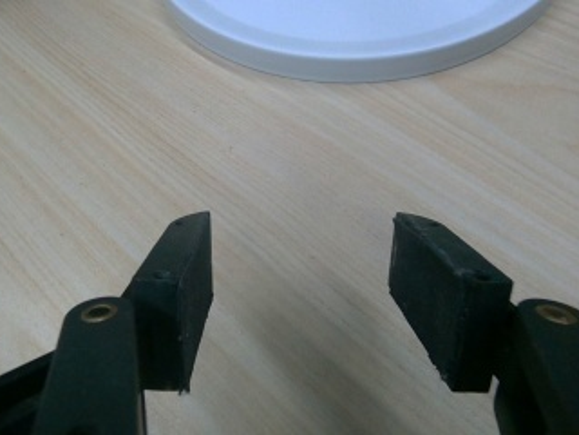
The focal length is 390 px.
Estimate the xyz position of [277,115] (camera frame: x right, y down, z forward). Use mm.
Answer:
(-5, -42, 160)

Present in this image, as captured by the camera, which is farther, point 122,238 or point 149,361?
point 122,238

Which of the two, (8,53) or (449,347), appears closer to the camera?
(449,347)

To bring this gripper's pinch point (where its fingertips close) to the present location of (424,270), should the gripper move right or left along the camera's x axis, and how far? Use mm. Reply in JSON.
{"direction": "right", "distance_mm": 25}

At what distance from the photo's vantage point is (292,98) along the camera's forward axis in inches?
6.43

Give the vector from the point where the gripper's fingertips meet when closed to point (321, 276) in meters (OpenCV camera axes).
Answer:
(0.007, 0.013, 0.017)

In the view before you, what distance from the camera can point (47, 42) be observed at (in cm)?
18.6

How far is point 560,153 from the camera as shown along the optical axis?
5.76 inches

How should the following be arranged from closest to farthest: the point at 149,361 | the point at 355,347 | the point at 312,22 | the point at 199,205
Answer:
the point at 149,361 → the point at 355,347 → the point at 199,205 → the point at 312,22

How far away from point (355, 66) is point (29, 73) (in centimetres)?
15.0

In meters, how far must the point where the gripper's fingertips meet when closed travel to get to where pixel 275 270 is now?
0.023

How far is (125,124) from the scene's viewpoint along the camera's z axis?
0.162 m

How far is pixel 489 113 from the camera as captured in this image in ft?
0.510

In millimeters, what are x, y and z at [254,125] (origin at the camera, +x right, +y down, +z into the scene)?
(-14, -37, 158)

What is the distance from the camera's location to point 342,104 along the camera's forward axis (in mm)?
161

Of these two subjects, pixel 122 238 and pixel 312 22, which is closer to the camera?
pixel 122 238

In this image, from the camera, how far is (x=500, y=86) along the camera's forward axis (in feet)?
0.529

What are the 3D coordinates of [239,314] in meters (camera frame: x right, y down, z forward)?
(-0.016, 0.031, 0.125)

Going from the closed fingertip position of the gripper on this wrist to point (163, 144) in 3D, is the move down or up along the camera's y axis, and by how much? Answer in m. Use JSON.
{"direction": "up", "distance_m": 0.036}

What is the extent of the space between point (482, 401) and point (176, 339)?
3.56 inches

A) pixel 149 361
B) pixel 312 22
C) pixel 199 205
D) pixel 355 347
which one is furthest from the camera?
pixel 312 22

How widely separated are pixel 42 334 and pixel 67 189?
55 millimetres

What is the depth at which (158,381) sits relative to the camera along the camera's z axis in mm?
70

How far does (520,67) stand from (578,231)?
0.239 feet

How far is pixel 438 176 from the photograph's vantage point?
14.4cm

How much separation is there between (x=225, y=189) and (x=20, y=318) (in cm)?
8.2

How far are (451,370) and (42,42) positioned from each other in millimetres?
221
